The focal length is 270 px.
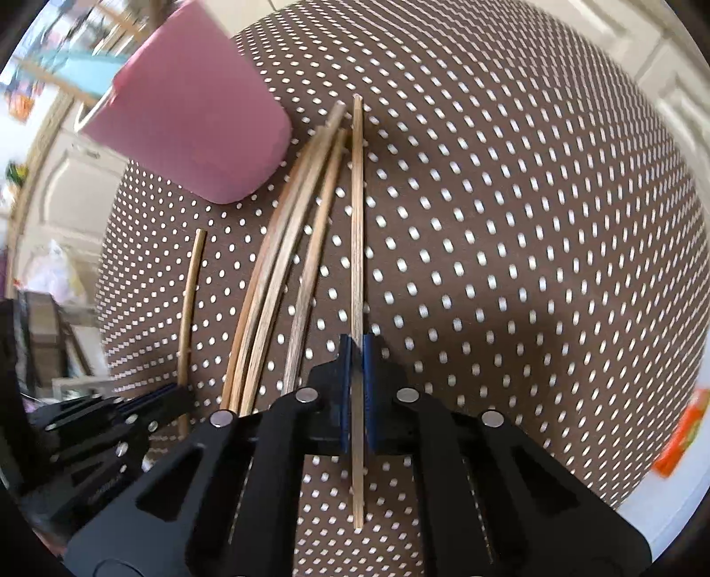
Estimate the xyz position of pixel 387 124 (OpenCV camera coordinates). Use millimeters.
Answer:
(16, -80, 129)

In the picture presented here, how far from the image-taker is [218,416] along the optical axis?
66 millimetres

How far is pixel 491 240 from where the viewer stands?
0.111m

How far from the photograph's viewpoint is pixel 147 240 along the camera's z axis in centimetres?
16.0

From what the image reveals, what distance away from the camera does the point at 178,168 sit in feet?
0.332

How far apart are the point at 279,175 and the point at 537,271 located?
0.458ft

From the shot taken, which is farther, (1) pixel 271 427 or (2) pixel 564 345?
(2) pixel 564 345

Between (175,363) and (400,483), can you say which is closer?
(400,483)

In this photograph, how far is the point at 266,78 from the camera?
15.5cm

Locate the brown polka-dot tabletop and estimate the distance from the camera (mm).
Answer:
(510, 222), 111 mm

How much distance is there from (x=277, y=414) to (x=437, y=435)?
1.78 inches

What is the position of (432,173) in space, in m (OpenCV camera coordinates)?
(0.036, -0.048, 0.121)

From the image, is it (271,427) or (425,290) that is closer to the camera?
(271,427)

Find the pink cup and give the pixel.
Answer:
(191,129)

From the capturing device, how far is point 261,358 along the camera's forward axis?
0.125 metres

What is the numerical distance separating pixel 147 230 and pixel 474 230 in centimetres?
21.9

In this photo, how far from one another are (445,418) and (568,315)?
0.084 m

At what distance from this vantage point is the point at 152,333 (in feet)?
0.487

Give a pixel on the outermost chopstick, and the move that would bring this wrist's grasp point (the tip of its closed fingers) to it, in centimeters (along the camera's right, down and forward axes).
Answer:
(357,213), offset (-0.1, -6.4, -0.6)

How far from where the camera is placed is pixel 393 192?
0.124 meters
